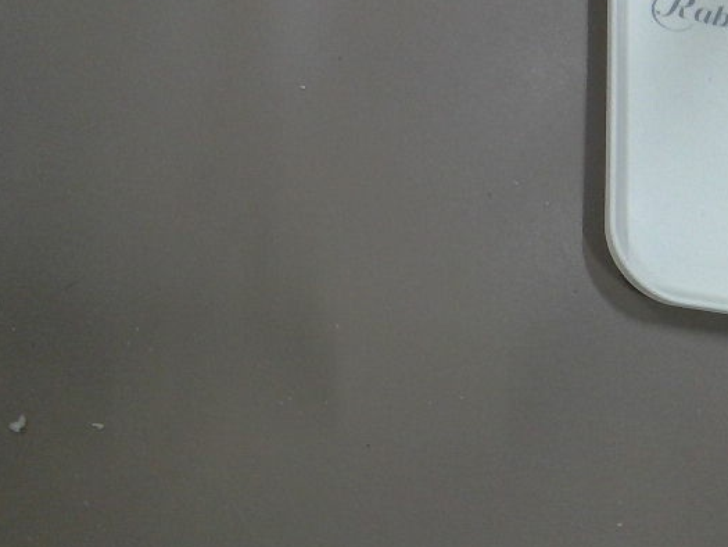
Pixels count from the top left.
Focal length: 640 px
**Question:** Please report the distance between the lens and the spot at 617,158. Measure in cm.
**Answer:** 31 centimeters.

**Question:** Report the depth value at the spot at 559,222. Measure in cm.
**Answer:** 30 centimeters.

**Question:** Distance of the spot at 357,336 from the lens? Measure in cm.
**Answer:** 27 centimeters.

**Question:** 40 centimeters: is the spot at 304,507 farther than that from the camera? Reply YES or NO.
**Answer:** NO.

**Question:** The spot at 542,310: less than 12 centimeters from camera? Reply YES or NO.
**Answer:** NO.

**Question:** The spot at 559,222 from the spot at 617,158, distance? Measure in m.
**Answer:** 0.05 meters.

